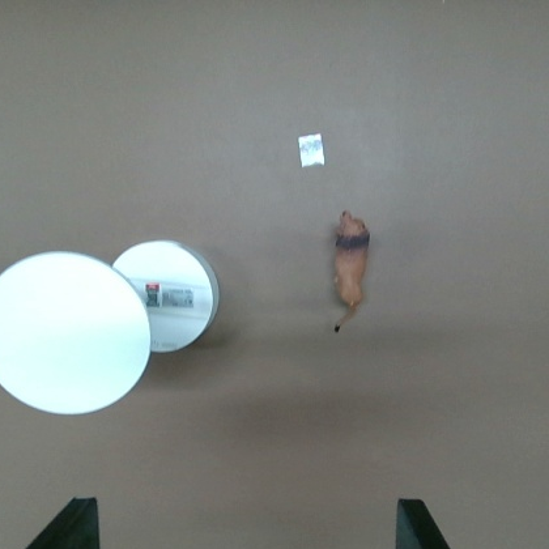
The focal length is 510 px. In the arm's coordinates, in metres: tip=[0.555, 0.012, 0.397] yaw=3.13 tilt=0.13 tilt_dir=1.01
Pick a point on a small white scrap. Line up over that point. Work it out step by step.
Small white scrap: pixel (310, 144)
Spot straight below the gripper: (297, 302)
Offset right in the picture ≈ 0.016 m
Offset up in the picture ≈ 0.167 m
Picture right, in the arm's axes = (cos(yaw), sin(yaw)) = (cos(3.13), sin(3.13)) = (-1.000, 0.012)
Picture up, in the arm's axes = (-sin(yaw), cos(yaw)) = (-0.012, -1.000)
Move = offset right × picture right + offset up × picture up = 0.016 × (-1.000, 0.012) + 0.167 × (-0.012, -1.000) = (-0.018, -0.167) m
Target = tip + move = (0.555, 0.012) + (-0.018, -0.167) = (0.537, -0.155) m
Length of the move = √((-0.018)² + (-0.167)²) = 0.168 m
Lined up already (within 0.02 m)? 0.168 ≥ 0.02, so no
